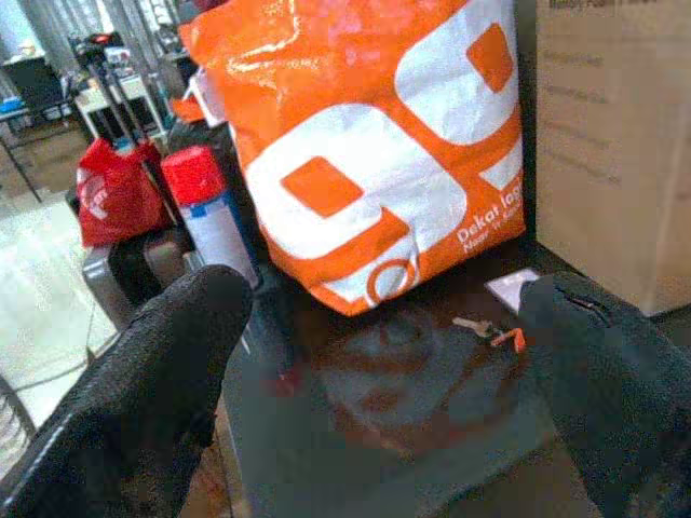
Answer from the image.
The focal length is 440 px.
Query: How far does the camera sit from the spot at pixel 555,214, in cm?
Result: 50.8 centimetres.
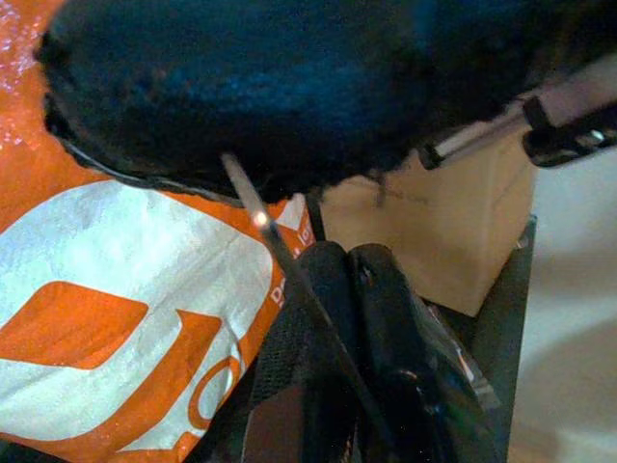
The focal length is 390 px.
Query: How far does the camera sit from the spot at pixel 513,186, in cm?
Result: 35.7 centimetres.
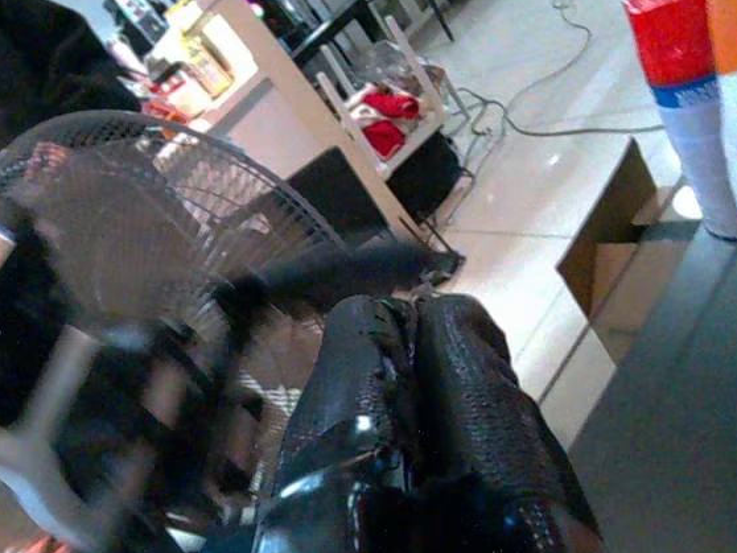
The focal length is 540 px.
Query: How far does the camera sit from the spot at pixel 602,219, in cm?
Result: 87.2 centimetres.
